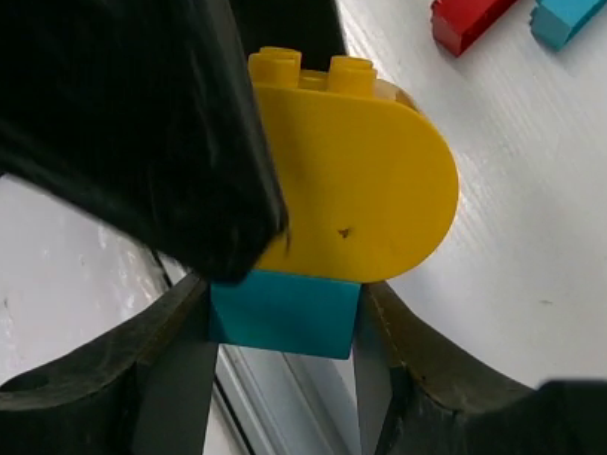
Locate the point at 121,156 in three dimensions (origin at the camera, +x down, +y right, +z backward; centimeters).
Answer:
(-0.9, -2.2, -7.2)

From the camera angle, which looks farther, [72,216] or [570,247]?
[72,216]

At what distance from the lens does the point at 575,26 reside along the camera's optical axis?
27.1cm

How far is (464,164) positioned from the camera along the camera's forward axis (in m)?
0.303

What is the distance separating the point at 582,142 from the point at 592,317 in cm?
8.7

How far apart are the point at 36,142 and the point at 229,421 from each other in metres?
0.277

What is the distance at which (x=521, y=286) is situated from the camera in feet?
0.958

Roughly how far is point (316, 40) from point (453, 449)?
0.382ft

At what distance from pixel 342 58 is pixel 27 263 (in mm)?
296

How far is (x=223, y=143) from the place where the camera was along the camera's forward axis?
7.0 centimetres

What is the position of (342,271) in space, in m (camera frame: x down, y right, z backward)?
(0.009, 0.008, -0.122)

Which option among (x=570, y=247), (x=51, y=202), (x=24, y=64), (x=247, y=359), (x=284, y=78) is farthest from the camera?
(x=51, y=202)

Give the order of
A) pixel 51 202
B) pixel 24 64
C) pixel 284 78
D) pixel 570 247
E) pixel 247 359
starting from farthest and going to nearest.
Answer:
1. pixel 51 202
2. pixel 247 359
3. pixel 570 247
4. pixel 284 78
5. pixel 24 64

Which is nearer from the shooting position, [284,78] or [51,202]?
[284,78]

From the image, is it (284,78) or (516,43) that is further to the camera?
(516,43)

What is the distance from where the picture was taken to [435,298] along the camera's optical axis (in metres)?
0.301

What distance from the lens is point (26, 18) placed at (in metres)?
0.063

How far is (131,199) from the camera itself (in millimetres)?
74

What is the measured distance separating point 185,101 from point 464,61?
0.270 metres

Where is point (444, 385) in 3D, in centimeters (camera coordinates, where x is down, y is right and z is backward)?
(2.0, 1.8, -7.4)

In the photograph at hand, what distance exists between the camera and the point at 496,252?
296mm

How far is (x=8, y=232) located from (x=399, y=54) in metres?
0.254

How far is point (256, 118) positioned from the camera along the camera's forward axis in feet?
0.239
